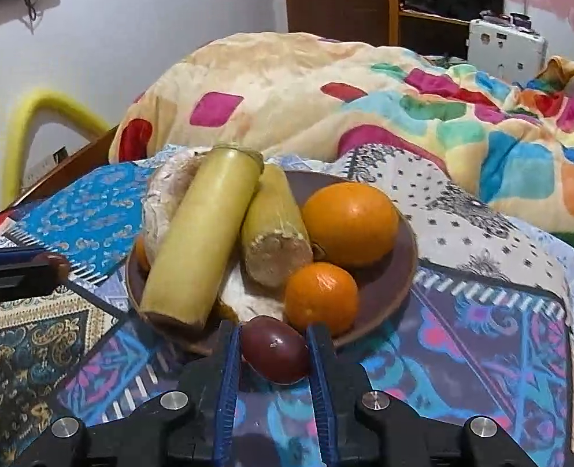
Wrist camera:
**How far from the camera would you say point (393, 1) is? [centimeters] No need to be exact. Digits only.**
156

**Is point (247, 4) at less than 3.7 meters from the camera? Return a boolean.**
True

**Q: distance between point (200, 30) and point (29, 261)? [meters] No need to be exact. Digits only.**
2.02

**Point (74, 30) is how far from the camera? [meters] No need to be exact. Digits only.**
1.06

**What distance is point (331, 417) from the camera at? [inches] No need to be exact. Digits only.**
3

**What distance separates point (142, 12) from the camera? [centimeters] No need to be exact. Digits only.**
134

